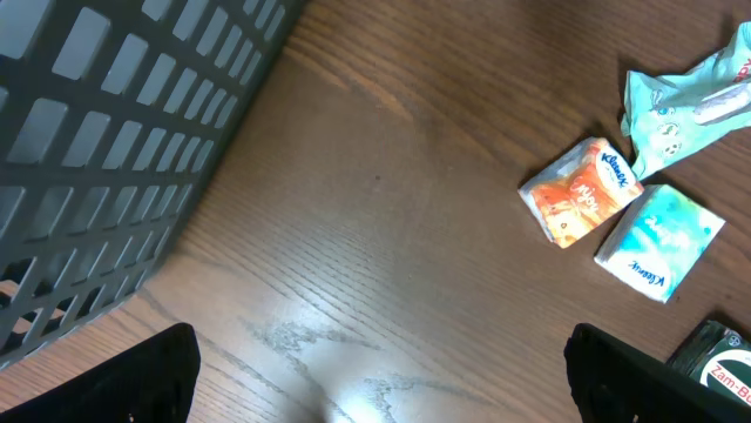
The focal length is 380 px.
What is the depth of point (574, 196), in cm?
27.5
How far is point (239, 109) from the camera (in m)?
0.296
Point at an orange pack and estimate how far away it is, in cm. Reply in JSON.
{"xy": [584, 187], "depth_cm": 27.4}
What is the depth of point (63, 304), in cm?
21.4
